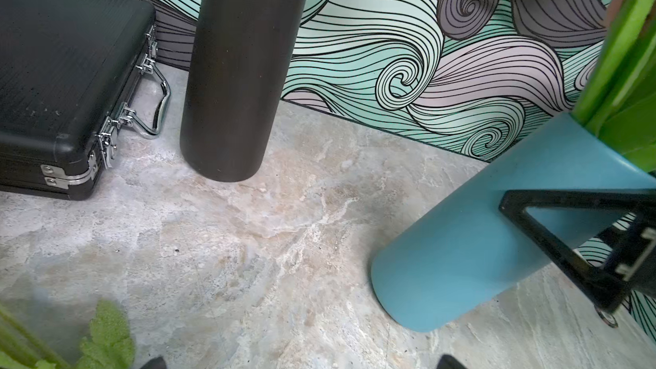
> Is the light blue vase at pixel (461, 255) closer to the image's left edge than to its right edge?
no
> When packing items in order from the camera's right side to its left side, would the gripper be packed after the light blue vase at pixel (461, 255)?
yes
